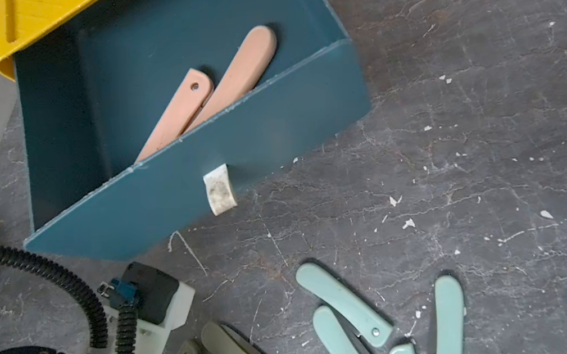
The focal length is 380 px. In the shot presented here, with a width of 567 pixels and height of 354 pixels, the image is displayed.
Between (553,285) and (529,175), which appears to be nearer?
(553,285)

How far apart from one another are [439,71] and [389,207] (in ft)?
0.466

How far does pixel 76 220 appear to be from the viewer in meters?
0.199

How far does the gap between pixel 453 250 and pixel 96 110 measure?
0.303 metres

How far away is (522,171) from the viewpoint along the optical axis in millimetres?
311

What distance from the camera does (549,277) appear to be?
11.04 inches

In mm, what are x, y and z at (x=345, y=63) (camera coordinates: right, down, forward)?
(29, -48, 170)

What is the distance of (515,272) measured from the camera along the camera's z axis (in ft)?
0.955

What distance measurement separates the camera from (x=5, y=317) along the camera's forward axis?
0.486 meters

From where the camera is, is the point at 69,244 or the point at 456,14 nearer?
the point at 69,244

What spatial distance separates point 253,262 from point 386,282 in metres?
0.132

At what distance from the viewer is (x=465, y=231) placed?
1.034 ft

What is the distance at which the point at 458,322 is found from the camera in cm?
29.0

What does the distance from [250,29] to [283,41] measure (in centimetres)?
2.9

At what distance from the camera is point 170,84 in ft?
0.911

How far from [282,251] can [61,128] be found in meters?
0.207

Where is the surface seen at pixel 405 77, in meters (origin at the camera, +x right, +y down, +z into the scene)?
(0.129, -0.097, 0.380)

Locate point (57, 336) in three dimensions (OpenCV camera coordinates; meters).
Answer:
(-0.243, 0.162, 0.447)

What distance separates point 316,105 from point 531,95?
25.7 centimetres

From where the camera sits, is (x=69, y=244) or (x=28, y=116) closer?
(x=69, y=244)

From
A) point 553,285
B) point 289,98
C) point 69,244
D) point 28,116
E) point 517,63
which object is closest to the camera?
point 289,98

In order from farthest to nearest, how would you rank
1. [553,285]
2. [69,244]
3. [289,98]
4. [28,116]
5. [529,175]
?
1. [529,175]
2. [553,285]
3. [28,116]
4. [69,244]
5. [289,98]

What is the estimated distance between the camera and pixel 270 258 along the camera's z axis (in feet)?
1.238
